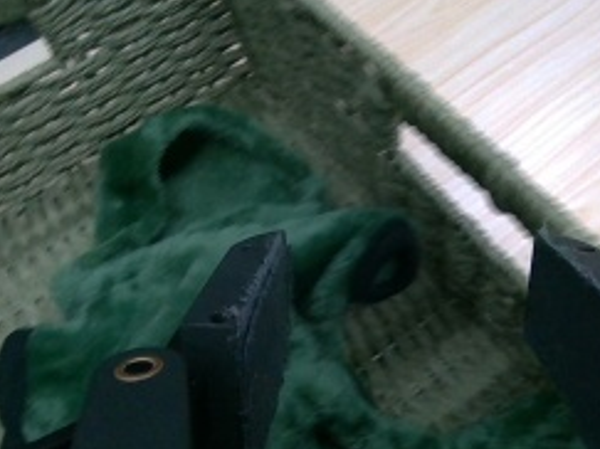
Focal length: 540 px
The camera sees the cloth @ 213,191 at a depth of 11 inches.
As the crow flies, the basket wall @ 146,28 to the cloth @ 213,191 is 3 inches.
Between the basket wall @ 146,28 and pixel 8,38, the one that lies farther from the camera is pixel 8,38.
